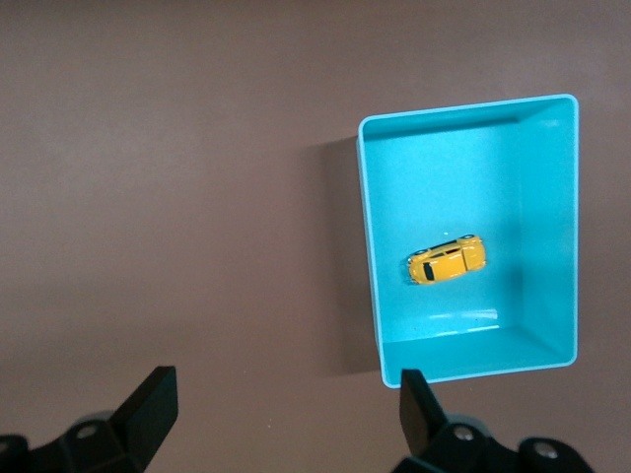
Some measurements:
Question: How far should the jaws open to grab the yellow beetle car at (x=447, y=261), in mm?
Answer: 48 millimeters

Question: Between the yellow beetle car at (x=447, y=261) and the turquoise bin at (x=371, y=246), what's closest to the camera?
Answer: The turquoise bin

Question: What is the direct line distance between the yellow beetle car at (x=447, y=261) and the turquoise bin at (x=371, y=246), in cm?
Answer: 14 centimeters

